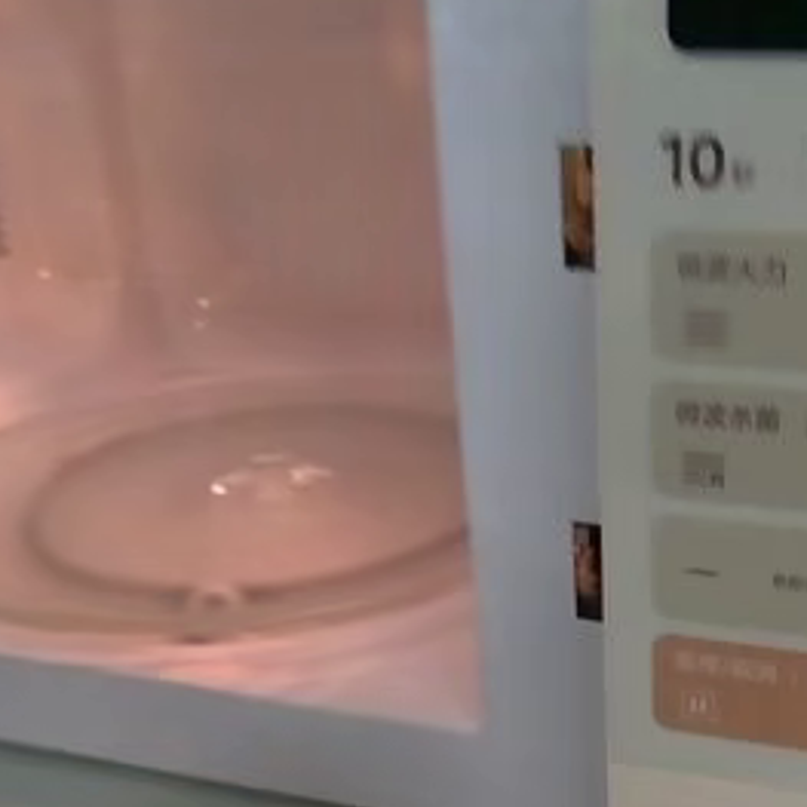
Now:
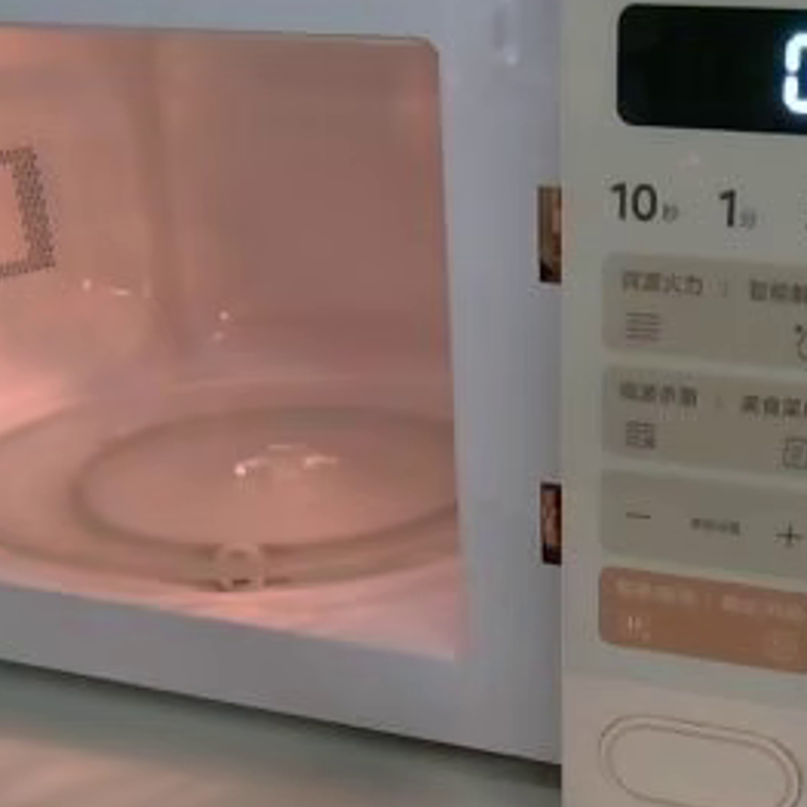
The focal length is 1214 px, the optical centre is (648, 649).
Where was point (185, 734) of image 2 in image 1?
out of view
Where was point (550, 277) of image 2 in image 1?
[579, 262]
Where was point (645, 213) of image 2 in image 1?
[709, 176]
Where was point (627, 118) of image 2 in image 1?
[682, 42]
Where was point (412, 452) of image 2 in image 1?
[416, 460]
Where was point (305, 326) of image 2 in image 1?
[293, 314]
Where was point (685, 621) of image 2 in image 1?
[764, 700]
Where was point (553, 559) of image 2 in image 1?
[592, 615]
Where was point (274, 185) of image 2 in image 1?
[252, 154]
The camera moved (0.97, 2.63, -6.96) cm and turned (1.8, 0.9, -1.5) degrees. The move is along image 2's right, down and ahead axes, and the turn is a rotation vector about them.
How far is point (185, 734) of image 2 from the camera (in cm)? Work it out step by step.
In image 1: out of view, so can't triangulate
Depth ≈ 41.8 cm
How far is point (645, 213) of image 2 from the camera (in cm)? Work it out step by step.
In image 1: (709, 176)
Lens distortion: small
Without the rotation = (709, 176) rotated by (-1.8, -0.9, 1.5) degrees = (701, 221)
Parallax in x = 701 - 645 = 56 px
Pixels from centre = 701 - 648 = 53 px
Depth = (focal length × move right - pixels from centre × move ahead) / parallax = (1214 × 0.97 - 53 × (-6.96)) / 56 = (1177.58 - (-368.88)) / 56 = 1546.46 / 56 = 27.6 cm
